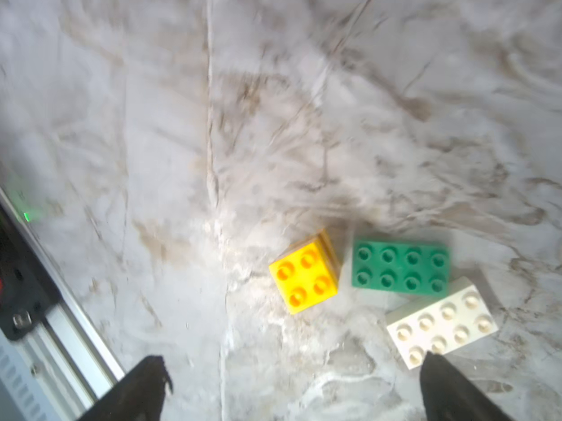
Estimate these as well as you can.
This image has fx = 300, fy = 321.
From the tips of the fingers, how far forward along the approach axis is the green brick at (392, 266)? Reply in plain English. In the pointing direction, the distance still to close between the jaws and the green brick at (392, 266) is 105 mm.
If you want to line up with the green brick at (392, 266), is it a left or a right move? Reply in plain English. With respect to the fingers, the green brick at (392, 266) is located on the right.
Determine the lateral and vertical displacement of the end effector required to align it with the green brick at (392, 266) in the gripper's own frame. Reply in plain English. The in-plane displacement from the gripper axis to the green brick at (392, 266) amounts to 66 mm right and 44 mm down.
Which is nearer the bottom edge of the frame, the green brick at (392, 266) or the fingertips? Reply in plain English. The fingertips are nearer the bottom of the frame than the green brick at (392, 266).
